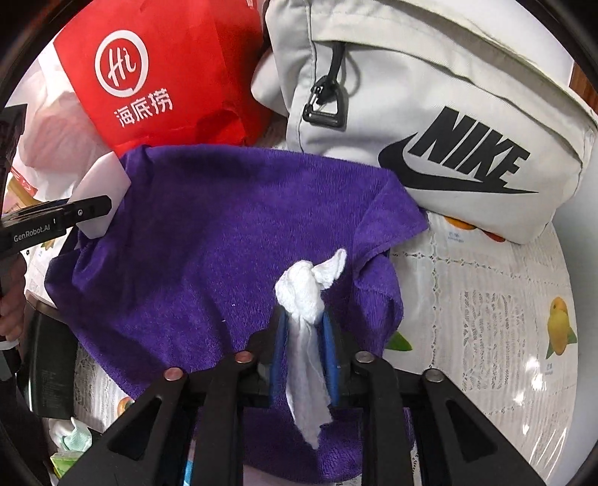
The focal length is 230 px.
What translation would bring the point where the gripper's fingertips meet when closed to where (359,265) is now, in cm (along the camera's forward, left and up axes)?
(0.2, -3.1, 3.0)

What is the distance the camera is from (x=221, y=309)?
15.0cm

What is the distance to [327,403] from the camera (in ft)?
0.319

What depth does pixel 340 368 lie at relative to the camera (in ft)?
0.220

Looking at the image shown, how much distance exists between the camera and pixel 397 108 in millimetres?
114

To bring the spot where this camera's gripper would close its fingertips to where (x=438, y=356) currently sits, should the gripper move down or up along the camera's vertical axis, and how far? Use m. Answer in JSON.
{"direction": "down", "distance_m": 0.033}

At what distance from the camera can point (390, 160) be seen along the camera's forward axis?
0.149 m

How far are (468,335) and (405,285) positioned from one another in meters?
0.066

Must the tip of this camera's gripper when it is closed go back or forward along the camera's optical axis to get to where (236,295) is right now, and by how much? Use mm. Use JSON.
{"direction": "forward", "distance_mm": 26}

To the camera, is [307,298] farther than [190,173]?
No

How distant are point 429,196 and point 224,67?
0.205 metres

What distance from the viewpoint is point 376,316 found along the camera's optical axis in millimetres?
114

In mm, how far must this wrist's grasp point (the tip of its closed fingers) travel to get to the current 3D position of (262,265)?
56

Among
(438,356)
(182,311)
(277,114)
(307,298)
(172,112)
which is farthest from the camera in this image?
(277,114)

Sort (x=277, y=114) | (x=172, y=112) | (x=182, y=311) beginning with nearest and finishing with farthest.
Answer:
(x=182, y=311) < (x=172, y=112) < (x=277, y=114)

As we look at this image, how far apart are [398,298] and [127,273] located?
218 mm

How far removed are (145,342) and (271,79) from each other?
0.781 feet

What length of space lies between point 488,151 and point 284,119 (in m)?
0.234

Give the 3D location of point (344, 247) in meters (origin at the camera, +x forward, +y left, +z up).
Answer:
(0.164, -0.029, 0.005)

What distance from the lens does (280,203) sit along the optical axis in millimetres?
188

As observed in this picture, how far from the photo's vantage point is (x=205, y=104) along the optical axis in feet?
0.561

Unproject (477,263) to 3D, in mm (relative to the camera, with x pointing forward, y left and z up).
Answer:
(157, -148, -8)

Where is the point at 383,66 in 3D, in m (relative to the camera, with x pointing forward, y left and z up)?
(0.101, -0.049, 0.116)

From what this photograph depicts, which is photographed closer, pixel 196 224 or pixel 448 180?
pixel 448 180

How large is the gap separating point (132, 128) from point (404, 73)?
0.284m

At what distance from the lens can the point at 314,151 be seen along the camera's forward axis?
175 mm

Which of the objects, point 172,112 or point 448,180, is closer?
point 448,180
